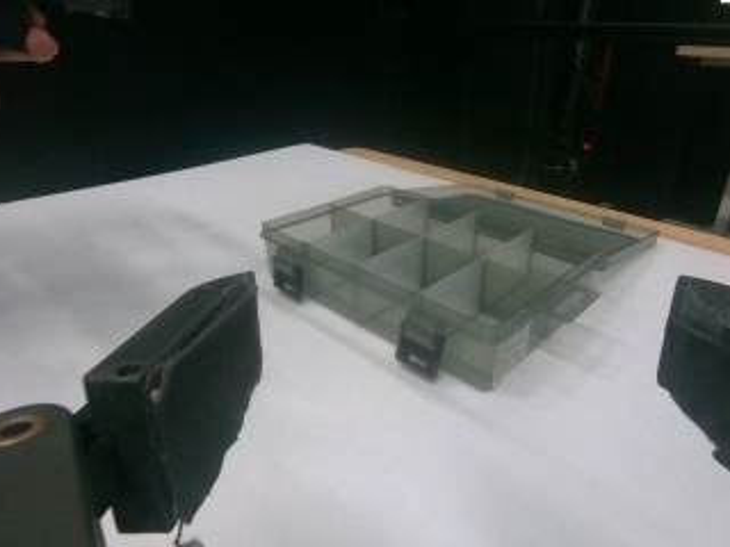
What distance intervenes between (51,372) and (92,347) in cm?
2.5

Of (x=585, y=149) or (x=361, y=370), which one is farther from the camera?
(x=585, y=149)

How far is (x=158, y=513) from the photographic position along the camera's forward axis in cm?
7.2

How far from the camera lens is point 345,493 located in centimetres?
20.2

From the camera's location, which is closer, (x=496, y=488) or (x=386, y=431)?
(x=496, y=488)

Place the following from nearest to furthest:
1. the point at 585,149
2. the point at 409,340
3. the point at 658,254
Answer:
the point at 409,340 < the point at 658,254 < the point at 585,149

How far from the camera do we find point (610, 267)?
37.1cm

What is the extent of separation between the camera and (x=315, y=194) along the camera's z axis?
541mm

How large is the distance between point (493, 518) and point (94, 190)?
1.797 feet

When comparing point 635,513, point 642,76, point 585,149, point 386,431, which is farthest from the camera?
point 585,149

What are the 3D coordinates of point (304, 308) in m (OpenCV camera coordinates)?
(-0.039, 0.023, 0.333)

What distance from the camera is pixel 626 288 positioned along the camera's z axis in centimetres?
34.4

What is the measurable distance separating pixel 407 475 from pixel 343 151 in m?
0.569

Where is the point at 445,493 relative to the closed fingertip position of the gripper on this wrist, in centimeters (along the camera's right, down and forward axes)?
(1.4, 8.3, 8.8)

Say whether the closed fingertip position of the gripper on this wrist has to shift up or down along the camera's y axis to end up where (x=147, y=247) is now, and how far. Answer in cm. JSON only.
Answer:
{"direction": "up", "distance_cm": 2.8}

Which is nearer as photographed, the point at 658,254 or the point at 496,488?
the point at 496,488

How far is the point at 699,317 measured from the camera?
0.241ft

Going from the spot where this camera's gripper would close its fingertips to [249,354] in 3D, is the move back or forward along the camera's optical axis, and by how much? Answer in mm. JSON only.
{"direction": "back", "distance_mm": 21}

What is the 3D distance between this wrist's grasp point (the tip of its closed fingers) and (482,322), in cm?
13.4

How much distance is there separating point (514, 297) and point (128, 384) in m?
0.260

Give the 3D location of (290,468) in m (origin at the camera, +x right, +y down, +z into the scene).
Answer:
(-0.031, 0.083, 0.215)

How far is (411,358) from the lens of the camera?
0.264 meters

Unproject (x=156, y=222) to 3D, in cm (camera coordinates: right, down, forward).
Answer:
(-19.3, -4.8, 48.0)

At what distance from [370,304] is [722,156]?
1.665 metres

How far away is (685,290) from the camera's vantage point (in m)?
0.077

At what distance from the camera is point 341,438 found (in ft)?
0.752
